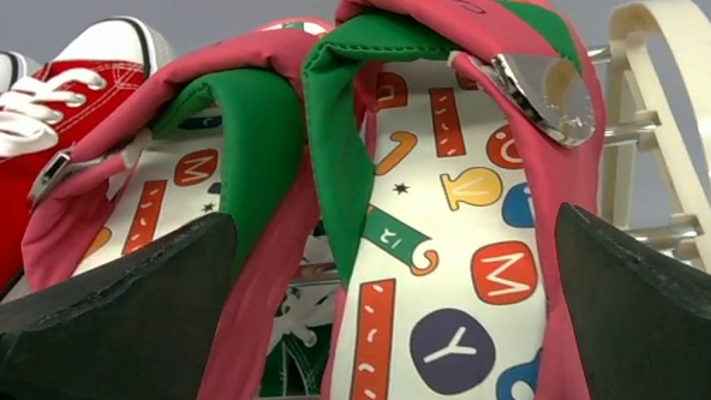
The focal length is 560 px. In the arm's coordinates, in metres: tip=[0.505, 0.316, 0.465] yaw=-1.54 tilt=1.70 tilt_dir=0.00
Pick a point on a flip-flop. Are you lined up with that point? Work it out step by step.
Flip-flop: pixel (455, 385)
Going straight down, the gripper lands at: (423, 294)
Gap right in the image ≈ 0.008 m
Gap up in the image ≈ -0.029 m
Image right, in the arm's axes = (cos(yaw), sin(yaw)) = (cos(-1.54), sin(-1.54)) = (0.031, -1.000)
Image up, in the arm's axes = (-sin(yaw), cos(yaw)) = (1.000, 0.031)
Move = gap right × image right + gap up × image up = 0.008 × (0.031, -1.000) + (-0.029) × (1.000, 0.031) = (-0.029, -0.009) m
Target = tip + move = (0.505, 0.316) + (-0.029, -0.009) = (0.476, 0.307) m
Length of the move = √((-0.029)² + (-0.009)²) = 0.030 m
Lined up (within 0.02 m)? 0.030 ≥ 0.02, so no
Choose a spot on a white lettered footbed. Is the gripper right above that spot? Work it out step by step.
White lettered footbed: pixel (443, 325)
Going straight down, the gripper lands at: (423, 294)
Gap right in the image ≈ 0.006 m
Gap up in the image ≈ -0.011 m
Image right, in the arm's axes = (cos(yaw), sin(yaw)) = (cos(-1.54), sin(-1.54)) = (0.031, -1.000)
Image up, in the arm's axes = (-sin(yaw), cos(yaw)) = (1.000, 0.031)
Move = gap right × image right + gap up × image up = 0.006 × (0.031, -1.000) + (-0.011) × (1.000, 0.031) = (-0.011, -0.006) m
Target = tip + move = (0.505, 0.316) + (-0.011, -0.006) = (0.494, 0.310) m
Length of the move = √((-0.011)² + (-0.006)²) = 0.013 m
Lined up (within 0.02 m)? 0.013 < 0.02, so yes
